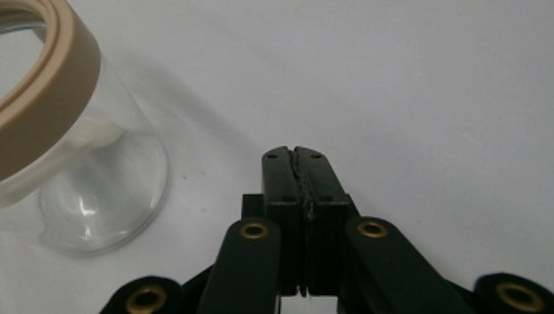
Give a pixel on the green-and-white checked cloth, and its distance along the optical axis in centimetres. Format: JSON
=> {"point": null, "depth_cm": null}
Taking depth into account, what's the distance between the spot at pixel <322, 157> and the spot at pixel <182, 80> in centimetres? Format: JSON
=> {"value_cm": 14.1}
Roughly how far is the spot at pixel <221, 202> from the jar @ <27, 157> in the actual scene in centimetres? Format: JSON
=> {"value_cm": 8.9}
